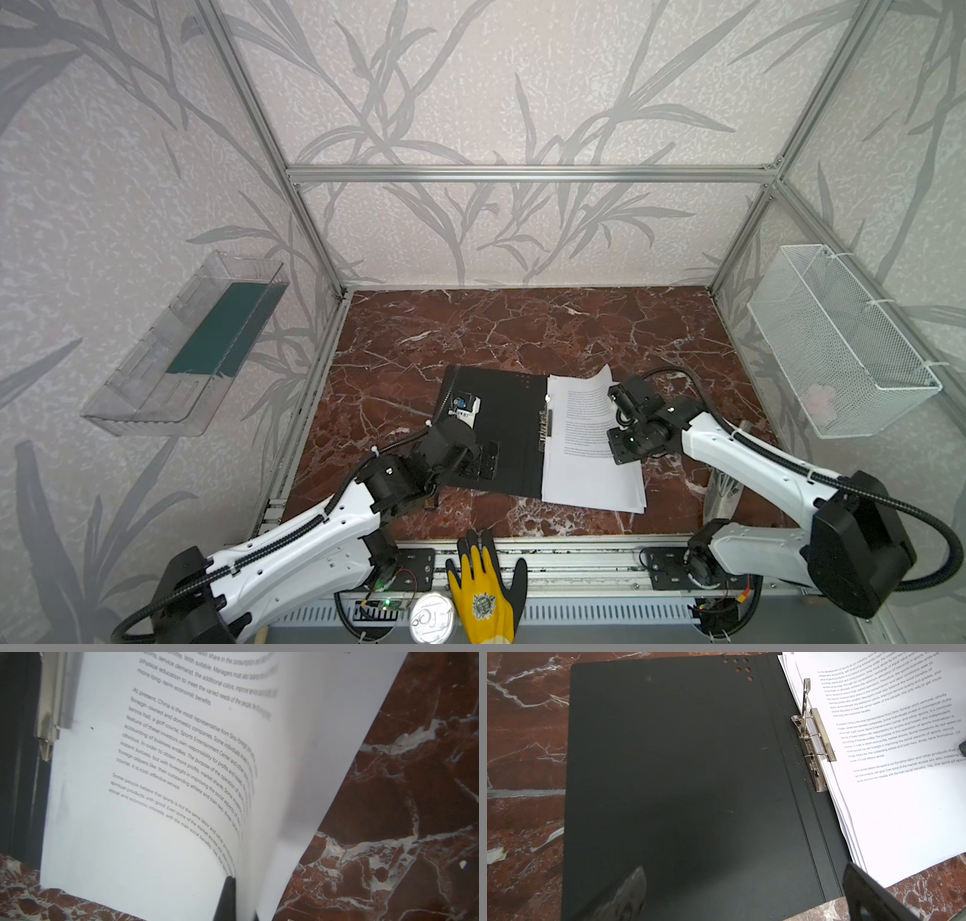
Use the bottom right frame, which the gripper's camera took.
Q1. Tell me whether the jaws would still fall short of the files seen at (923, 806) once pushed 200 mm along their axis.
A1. No

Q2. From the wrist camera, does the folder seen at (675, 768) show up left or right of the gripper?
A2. left

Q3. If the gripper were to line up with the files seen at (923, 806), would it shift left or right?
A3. right

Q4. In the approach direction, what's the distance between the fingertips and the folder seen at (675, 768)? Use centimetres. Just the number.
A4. 13.7

